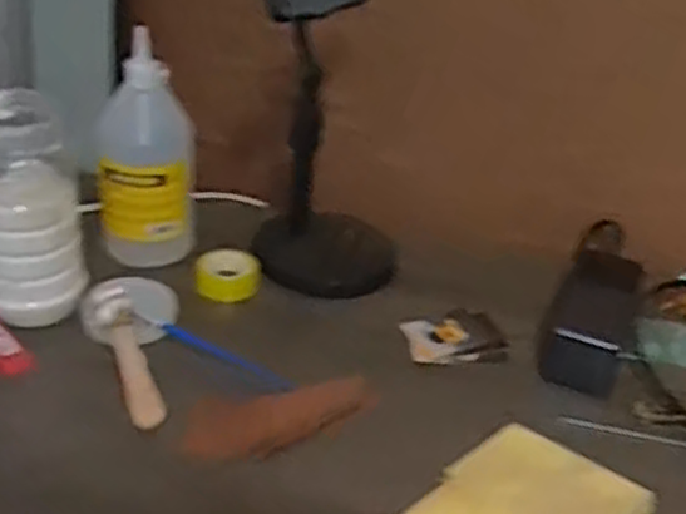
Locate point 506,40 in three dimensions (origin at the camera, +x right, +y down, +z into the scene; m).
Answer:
(0.143, -0.190, 0.833)

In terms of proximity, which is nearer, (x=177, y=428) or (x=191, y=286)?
(x=177, y=428)

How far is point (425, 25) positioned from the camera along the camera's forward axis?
828 millimetres

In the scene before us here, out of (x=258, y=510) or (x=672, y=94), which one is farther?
(x=672, y=94)

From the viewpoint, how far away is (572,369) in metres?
0.73

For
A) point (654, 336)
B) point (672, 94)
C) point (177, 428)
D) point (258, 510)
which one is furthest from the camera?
point (672, 94)

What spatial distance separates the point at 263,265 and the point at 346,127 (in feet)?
0.51

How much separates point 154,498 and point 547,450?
261 mm

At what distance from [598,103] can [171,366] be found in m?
0.45

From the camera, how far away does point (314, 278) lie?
0.80m

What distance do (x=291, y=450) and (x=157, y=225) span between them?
9.18 inches

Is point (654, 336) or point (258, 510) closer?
point (258, 510)

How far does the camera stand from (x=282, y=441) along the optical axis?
2.112ft

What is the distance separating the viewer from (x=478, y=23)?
824 millimetres

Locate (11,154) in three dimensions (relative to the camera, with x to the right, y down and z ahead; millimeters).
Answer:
(-234, -72, 670)

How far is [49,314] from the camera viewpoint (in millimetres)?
721

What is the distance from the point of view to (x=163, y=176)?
29.81 inches

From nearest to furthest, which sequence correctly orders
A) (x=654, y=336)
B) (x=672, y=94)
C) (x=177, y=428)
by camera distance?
(x=177, y=428)
(x=654, y=336)
(x=672, y=94)

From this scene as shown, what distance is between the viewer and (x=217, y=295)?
77.4 cm

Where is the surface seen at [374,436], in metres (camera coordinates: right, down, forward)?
(0.021, 0.123, 0.649)

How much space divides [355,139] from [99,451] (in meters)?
0.38

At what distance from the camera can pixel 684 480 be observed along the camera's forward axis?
0.64m

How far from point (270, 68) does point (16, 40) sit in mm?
236
